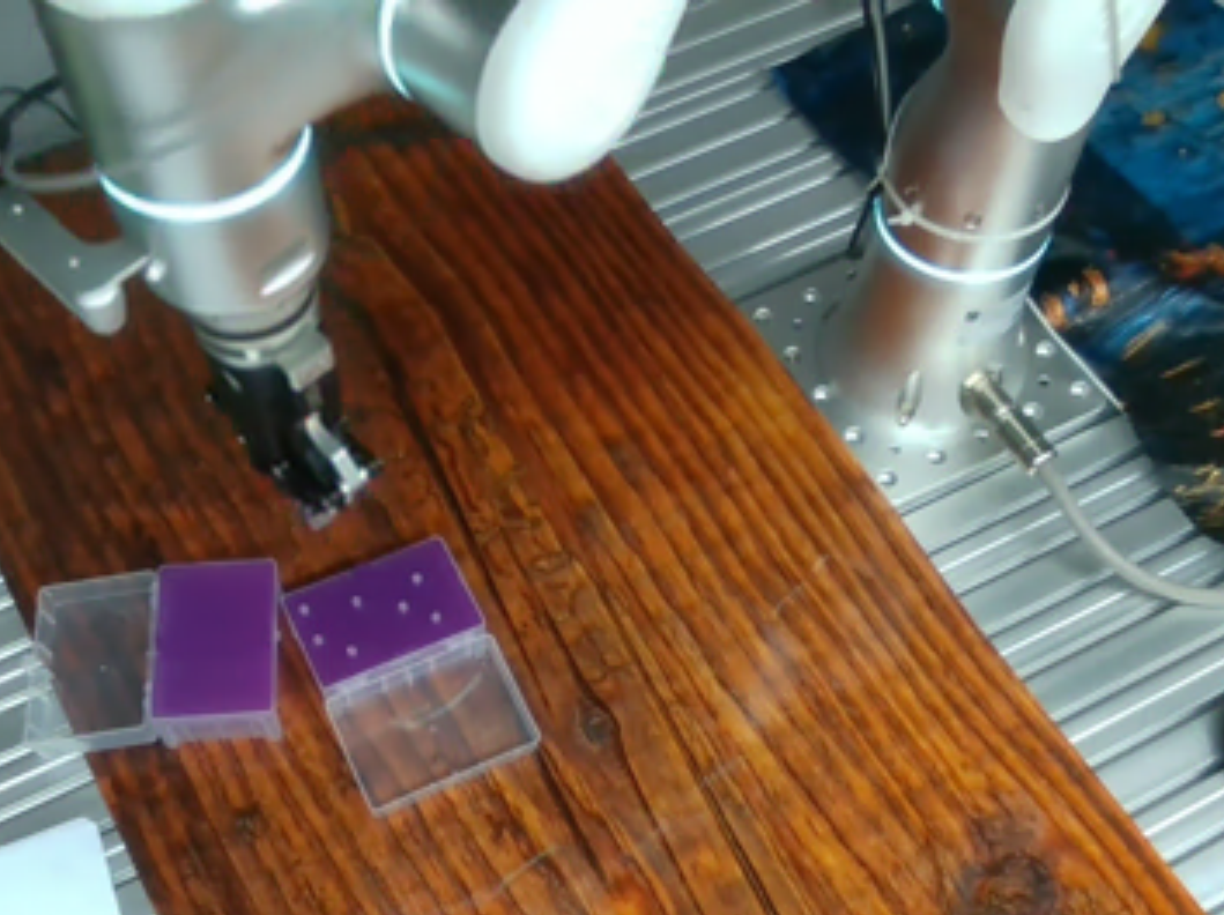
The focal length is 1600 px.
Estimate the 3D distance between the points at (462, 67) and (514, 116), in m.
0.030
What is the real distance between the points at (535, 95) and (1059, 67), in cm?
43.5
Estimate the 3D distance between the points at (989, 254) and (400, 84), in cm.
53.1
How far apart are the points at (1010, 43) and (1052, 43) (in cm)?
2.3
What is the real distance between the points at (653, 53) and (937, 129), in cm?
40.6
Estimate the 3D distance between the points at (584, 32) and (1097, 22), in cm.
42.5
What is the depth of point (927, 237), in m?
1.092
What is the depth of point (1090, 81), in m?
0.973
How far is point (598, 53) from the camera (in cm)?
65.1
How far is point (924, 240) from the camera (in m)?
1.096
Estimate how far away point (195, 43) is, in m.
0.640
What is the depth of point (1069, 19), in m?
0.908
